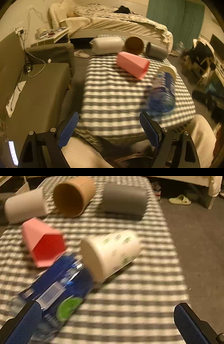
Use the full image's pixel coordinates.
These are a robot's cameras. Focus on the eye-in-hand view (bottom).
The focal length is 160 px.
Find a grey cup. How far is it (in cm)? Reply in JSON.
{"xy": [124, 201], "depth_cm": 33.4}
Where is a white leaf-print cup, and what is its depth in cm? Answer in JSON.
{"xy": [111, 256], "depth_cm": 22.0}
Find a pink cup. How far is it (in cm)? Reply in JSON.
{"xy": [43, 243], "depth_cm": 24.4}
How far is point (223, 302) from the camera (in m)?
0.737
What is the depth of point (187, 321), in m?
0.087
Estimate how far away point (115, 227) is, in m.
0.346
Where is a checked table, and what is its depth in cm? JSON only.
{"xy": [134, 315], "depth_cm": 22.0}
